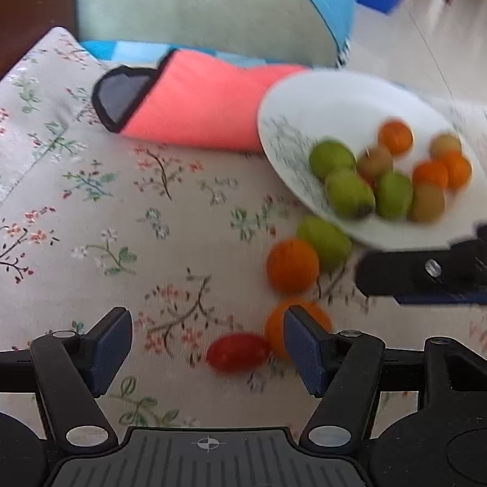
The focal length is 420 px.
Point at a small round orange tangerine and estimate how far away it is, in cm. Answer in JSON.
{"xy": [395, 133], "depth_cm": 29.6}
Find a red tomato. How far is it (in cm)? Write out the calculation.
Location: (235, 351)
Endpoints: (206, 352), (269, 352)
Apparent size = 269 - 206 = 63 px
Real size: about 3.1 cm
Depth = focal length * real size / apparent size = 420 * 3.1 / 63 = 20.7 cm
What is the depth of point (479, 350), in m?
0.21
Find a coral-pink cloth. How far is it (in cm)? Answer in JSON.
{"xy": [204, 101], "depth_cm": 31.6}
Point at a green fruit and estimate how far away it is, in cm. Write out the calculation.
Location: (334, 247)
Endpoints: (307, 216), (343, 263)
Apparent size = sqrt((343 - 307)^2 + (263 - 216)^2) = 59 px
Real size: about 3.5 cm
Depth = focal length * real size / apparent size = 420 * 3.5 / 59 = 24.9 cm
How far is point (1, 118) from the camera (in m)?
0.28
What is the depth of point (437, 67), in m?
1.26
